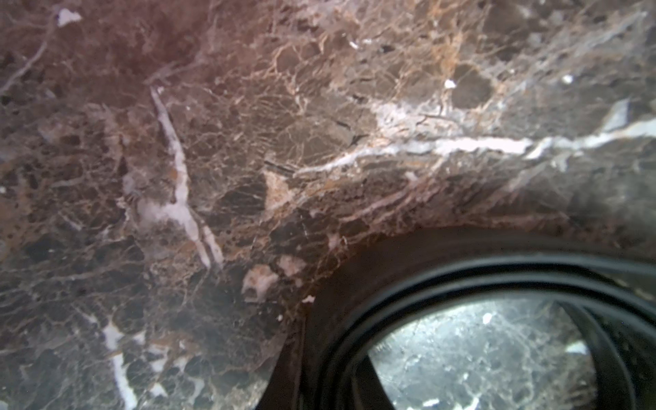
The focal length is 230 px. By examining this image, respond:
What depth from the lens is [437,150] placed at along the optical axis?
0.079m

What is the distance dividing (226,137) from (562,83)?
0.114 m

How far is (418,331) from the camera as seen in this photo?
0.277ft

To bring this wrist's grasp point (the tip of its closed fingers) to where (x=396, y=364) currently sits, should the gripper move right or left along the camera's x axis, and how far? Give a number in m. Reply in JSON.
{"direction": "right", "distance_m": 0.027}

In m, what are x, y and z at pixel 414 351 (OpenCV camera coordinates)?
(0.034, 0.052, 0.085)

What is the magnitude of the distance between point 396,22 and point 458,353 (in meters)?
0.111

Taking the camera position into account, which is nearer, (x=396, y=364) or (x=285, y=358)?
(x=285, y=358)

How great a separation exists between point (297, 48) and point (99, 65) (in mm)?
67

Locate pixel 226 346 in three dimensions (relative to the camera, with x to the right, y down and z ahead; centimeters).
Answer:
(-3.6, 5.2, 8.7)

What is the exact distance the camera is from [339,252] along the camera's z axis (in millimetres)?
82

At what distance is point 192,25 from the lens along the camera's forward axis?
7.6 cm

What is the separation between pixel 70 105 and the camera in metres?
0.079

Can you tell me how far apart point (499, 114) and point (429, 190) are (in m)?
0.033

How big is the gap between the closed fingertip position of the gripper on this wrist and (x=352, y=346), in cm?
3.5

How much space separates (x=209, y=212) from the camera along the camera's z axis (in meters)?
0.082

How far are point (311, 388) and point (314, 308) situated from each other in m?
0.022

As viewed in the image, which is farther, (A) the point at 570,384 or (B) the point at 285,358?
(A) the point at 570,384

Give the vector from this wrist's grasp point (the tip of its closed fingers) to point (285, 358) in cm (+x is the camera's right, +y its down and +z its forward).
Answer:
(-1.1, -0.9, -3.1)

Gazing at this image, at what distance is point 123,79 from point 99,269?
0.064 meters

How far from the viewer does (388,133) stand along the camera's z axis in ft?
0.257

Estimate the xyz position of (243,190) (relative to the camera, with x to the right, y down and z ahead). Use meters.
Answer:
(-0.028, -0.003, 0.081)

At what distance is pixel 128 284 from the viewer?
0.085m

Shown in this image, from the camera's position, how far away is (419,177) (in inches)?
3.14
